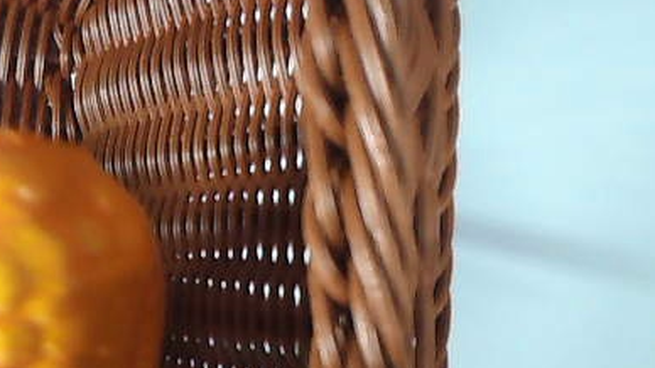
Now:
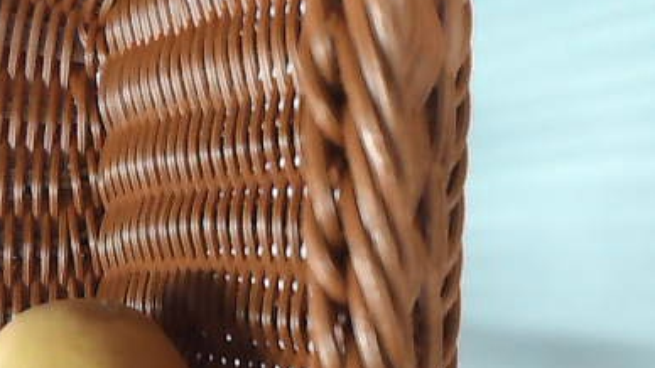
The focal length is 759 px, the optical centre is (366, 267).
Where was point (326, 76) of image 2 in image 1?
moved
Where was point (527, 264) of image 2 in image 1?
out of view
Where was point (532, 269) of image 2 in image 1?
out of view
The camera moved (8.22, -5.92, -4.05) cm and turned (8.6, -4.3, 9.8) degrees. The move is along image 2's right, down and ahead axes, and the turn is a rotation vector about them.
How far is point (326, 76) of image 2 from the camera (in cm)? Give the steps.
Match in image 1: it moved, so can't triangulate
Depth by eye ≈ 10.7 cm
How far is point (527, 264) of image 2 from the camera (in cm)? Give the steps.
Match in image 1: out of view, so can't triangulate
Depth by eye ≈ 28.2 cm
